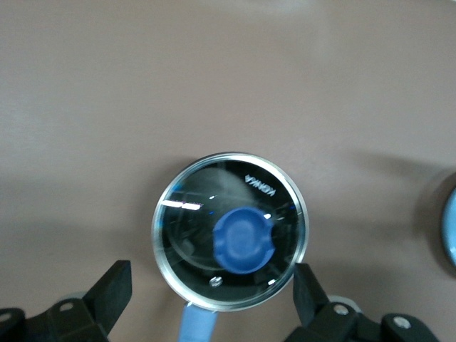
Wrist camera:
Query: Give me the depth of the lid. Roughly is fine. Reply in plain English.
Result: From the viewpoint of this photo, the lid is 10 inches away.
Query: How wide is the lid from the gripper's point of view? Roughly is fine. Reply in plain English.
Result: The lid is approximately 7 inches in width.
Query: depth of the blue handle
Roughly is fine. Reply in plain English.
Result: The range from the camera to the blue handle is 12 inches.
